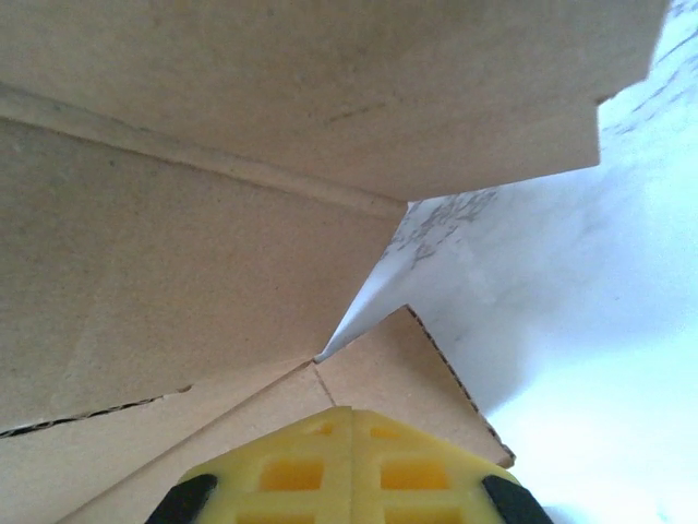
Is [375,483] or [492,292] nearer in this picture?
[375,483]

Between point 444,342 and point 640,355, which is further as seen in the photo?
point 444,342

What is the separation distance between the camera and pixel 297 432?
78 mm

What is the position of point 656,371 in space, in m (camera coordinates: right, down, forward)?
(0.069, 0.024, 0.096)

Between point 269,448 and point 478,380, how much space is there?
0.06 meters

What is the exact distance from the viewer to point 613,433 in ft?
0.33

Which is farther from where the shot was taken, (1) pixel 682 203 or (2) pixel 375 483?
(1) pixel 682 203

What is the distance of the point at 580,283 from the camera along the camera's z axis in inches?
4.00

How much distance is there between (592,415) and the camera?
0.336 ft

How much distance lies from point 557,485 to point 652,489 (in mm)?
20

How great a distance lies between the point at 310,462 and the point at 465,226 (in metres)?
0.07

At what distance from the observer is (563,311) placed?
0.341ft

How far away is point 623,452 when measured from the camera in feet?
0.33

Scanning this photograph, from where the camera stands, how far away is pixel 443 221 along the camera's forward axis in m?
0.12

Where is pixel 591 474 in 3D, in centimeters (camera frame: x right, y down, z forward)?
(5.9, 5.1, 10.3)

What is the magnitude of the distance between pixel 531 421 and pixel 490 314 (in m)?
0.03

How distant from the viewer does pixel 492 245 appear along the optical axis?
111mm

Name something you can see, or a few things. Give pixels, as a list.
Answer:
- paper box (165, 251)
